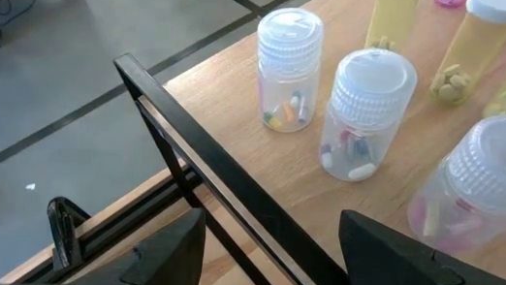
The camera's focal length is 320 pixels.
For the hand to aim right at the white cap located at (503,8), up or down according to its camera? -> up
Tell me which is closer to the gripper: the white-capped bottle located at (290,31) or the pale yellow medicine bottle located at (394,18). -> the white-capped bottle
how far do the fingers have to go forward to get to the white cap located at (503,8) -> 6.4 centimeters
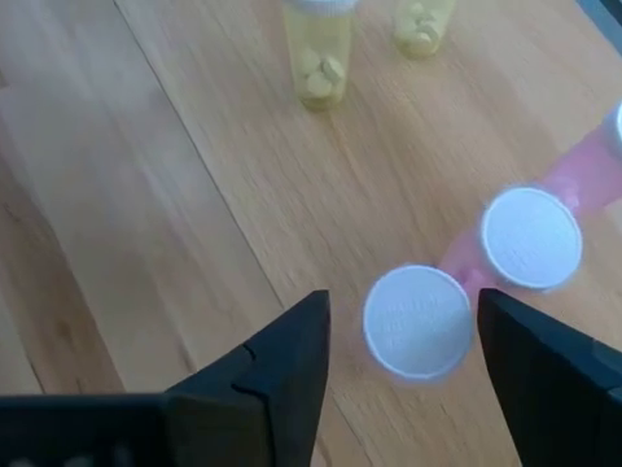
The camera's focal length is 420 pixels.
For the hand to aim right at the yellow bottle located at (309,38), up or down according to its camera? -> up
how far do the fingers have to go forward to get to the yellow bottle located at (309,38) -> 6.5 centimeters
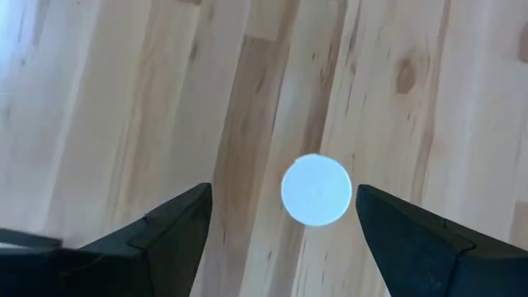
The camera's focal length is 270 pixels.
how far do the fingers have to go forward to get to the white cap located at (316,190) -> 5.2 centimeters
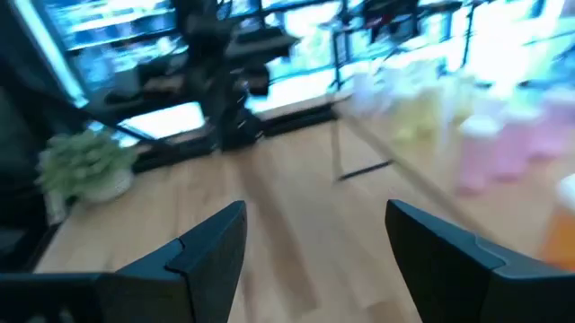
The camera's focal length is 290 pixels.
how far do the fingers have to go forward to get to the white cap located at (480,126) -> 12.1 centimeters
